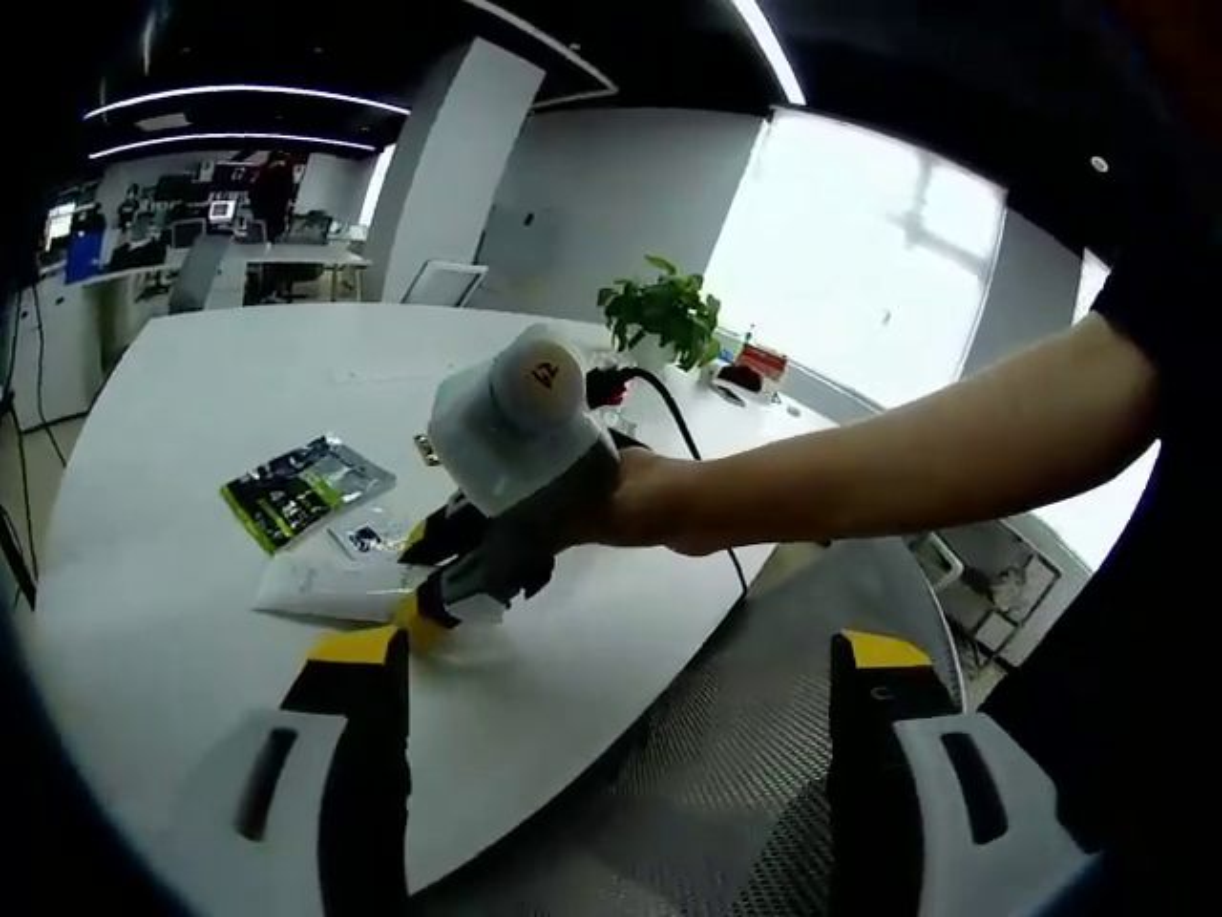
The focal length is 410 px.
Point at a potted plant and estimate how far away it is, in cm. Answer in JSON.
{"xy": [659, 319], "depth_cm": 106.5}
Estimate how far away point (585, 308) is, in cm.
308.0
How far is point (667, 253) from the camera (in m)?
2.65
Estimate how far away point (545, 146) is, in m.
2.99
